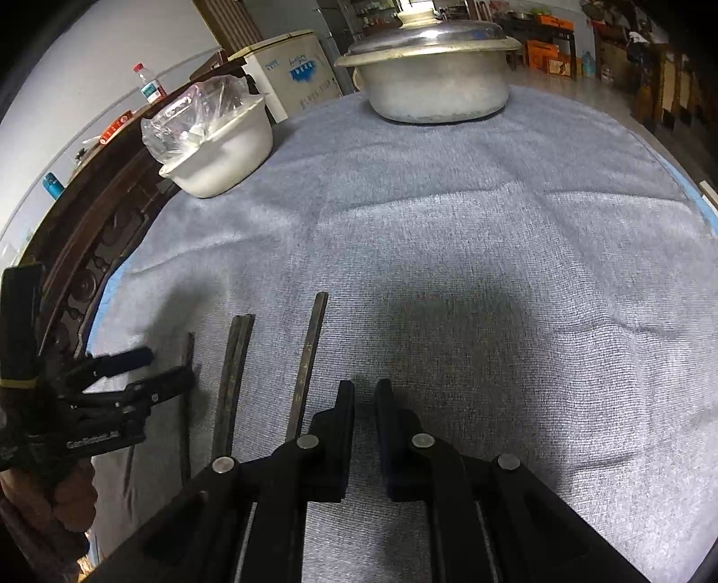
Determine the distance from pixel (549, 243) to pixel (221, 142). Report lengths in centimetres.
33.9 centimetres.
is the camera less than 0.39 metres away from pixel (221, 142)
Yes.
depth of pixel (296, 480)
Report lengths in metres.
0.064 metres.
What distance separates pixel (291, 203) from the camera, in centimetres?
23.1 centimetres.
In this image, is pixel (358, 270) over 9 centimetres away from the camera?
Yes.
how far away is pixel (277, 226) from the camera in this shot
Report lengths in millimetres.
220 millimetres.
